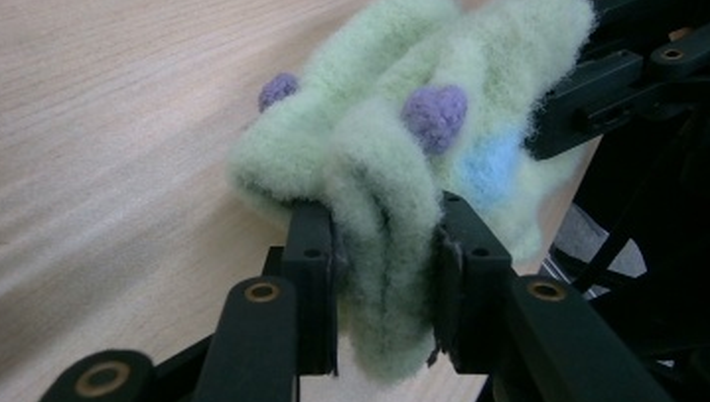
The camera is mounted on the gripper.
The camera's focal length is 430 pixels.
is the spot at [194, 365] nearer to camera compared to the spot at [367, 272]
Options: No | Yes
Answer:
Yes
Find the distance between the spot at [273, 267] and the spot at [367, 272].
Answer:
20 millimeters
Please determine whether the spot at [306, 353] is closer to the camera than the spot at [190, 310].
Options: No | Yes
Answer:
Yes
